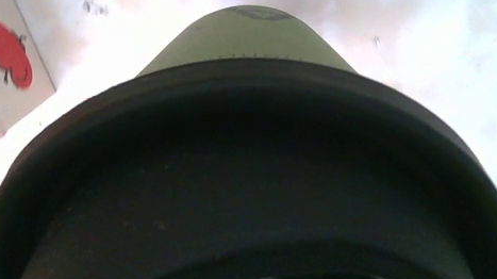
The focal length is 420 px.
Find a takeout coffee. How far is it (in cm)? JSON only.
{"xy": [245, 160], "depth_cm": 5.5}
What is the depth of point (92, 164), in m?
0.063
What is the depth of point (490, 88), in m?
0.229
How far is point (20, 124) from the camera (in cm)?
24.6
